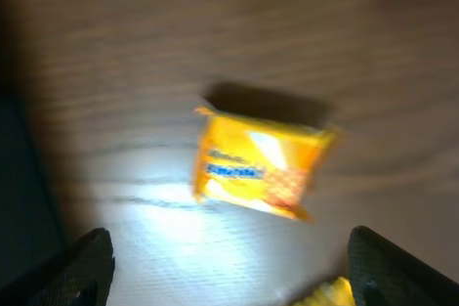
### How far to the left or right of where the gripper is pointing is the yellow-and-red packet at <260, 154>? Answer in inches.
0.7 inches right

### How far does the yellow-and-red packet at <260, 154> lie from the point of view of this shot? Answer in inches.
6.7 inches

